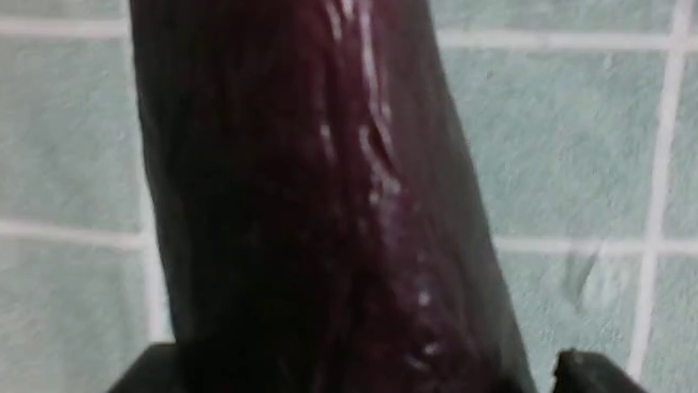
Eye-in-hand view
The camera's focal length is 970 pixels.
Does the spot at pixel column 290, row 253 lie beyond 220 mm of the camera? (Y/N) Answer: N.
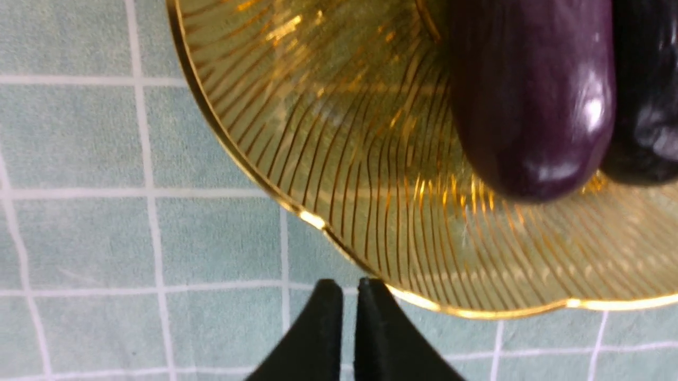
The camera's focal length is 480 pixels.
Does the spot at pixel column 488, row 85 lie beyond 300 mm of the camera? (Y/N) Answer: N.
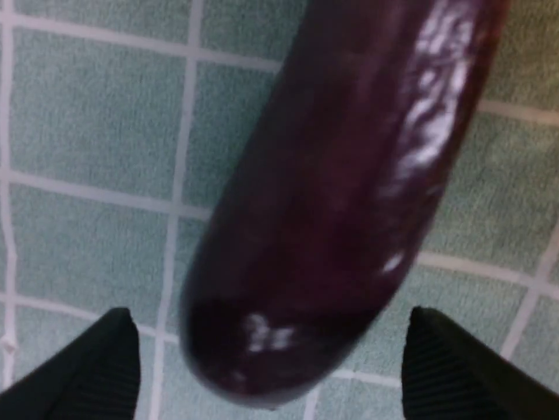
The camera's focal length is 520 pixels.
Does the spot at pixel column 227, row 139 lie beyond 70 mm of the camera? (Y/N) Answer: Y.
